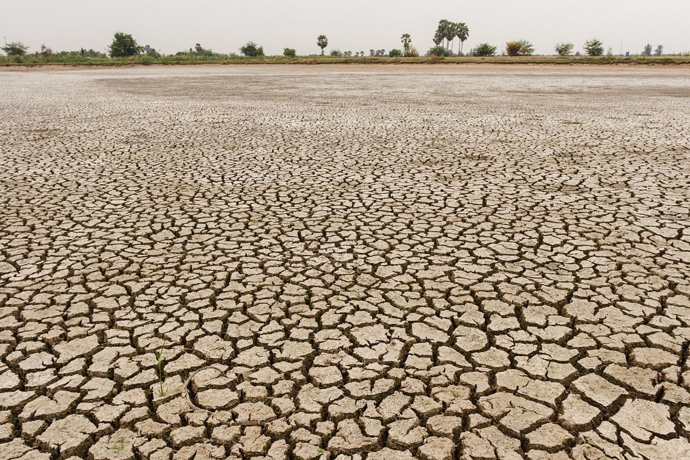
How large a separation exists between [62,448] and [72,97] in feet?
53.0

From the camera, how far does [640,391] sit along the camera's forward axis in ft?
6.83

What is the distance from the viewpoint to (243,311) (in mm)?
2760

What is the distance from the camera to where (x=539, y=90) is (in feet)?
55.8

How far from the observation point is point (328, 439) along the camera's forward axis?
186 cm

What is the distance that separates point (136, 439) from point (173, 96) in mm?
15130

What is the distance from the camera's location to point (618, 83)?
784 inches

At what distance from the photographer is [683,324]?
2.57 m

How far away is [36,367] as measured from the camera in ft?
7.39

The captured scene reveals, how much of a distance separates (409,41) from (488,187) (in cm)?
5690

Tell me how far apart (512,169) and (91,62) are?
51.0 m

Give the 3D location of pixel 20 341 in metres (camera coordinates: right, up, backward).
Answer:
(-1.69, -0.58, -2.45)

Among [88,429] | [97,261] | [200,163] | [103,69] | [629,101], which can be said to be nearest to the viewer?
[88,429]

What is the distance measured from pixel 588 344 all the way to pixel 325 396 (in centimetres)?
140

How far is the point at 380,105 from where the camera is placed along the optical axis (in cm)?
1277

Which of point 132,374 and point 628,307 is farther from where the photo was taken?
point 628,307

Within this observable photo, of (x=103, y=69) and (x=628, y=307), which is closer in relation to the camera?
(x=628, y=307)

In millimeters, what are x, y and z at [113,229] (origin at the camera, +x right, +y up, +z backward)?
(-1974, 8, -3996)

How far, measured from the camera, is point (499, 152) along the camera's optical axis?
6.96 metres

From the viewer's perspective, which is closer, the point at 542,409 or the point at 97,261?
the point at 542,409

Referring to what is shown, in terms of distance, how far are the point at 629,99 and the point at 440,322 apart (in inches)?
567

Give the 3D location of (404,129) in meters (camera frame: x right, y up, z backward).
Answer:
(1.15, 1.95, -9.05)

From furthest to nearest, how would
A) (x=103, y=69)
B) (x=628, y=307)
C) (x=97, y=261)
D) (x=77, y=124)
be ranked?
(x=103, y=69), (x=77, y=124), (x=97, y=261), (x=628, y=307)
